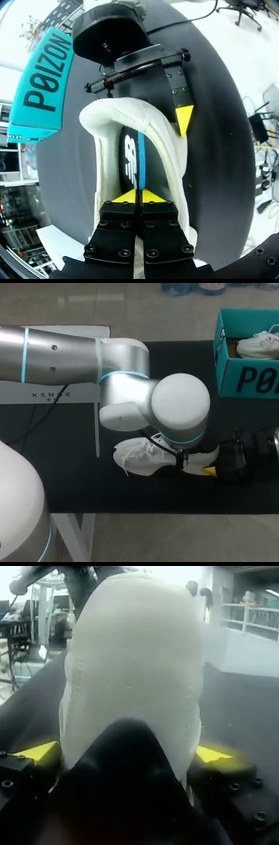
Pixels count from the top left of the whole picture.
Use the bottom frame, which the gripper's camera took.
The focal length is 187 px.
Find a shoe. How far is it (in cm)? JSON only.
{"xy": [131, 659], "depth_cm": 7.4}
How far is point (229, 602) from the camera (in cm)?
428.4
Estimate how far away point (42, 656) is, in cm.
185.3
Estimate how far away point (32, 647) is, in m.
1.869
